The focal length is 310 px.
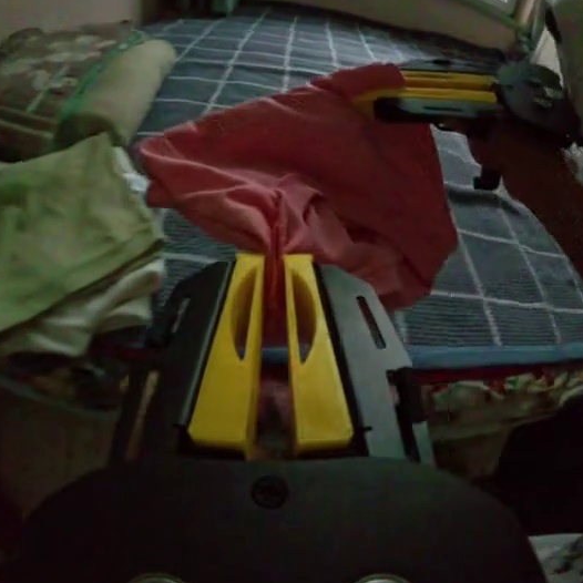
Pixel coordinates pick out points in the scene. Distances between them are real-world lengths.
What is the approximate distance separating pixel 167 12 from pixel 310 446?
7.116ft

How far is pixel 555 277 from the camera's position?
21.64 inches

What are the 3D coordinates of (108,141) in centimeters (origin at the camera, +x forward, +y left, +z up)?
(41.7, 30.1, 23.9)

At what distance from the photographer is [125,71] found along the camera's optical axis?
51.2 centimetres

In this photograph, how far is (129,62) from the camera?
0.529 m

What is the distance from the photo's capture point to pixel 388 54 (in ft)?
3.832

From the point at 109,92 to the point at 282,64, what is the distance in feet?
2.153

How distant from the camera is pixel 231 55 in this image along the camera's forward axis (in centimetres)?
88.8

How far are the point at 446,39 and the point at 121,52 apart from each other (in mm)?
2164

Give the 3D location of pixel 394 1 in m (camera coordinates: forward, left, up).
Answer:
(1.421, -0.714, 1.861)

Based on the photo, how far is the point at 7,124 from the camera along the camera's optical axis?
35.5 cm

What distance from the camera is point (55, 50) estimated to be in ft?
1.448

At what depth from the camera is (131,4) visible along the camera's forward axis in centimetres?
97.4

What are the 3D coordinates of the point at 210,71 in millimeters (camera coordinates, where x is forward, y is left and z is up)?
(798, 251, 680)

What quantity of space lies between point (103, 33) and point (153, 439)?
3.008 feet

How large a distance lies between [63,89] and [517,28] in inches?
106.95

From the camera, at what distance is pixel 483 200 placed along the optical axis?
0.649m

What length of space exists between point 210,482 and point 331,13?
7.755ft
